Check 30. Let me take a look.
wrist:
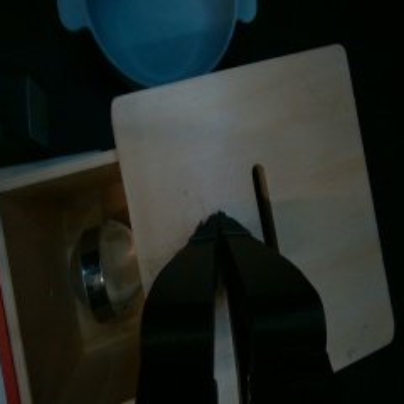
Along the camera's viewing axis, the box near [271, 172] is 13.9 cm out.
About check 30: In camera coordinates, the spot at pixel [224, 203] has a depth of 13.4 cm.
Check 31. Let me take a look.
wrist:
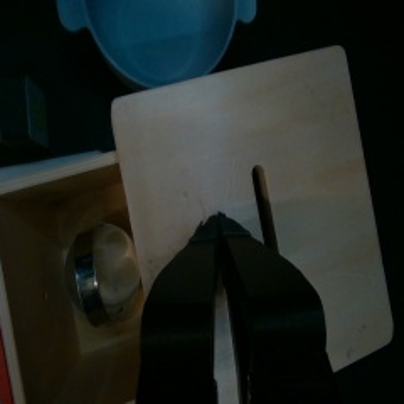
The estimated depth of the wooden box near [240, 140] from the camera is 13.8 cm.
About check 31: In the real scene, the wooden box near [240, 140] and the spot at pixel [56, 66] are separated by 18.0 cm, point to point.
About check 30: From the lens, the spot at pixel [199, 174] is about 13.2 cm away.
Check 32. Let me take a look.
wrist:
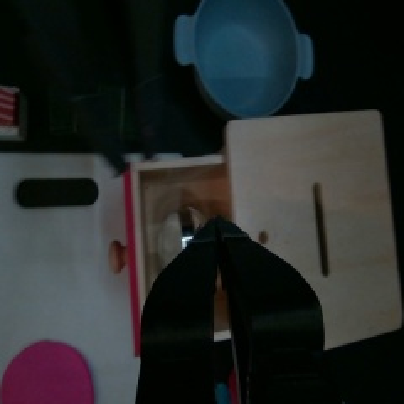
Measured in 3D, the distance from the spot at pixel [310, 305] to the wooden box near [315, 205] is 17.1 cm.
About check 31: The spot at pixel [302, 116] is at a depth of 14.5 cm.
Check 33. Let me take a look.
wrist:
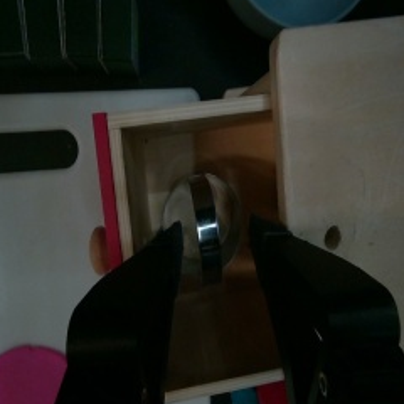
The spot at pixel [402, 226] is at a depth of 13.3 cm.
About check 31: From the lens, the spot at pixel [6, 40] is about 21.7 cm away.
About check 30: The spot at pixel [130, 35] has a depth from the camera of 23.0 cm.
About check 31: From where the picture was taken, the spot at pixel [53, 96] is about 22.4 cm away.
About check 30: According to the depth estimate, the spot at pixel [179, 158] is 13.0 cm from the camera.
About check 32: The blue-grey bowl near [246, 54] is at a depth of 33.5 cm.
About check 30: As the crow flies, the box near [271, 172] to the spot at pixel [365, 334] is 9.0 cm.
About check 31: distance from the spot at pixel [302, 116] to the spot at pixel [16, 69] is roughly 23.0 cm
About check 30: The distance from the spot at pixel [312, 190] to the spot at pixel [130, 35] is 18.3 cm.
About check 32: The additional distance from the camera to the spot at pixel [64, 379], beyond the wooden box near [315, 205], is 3.6 cm.
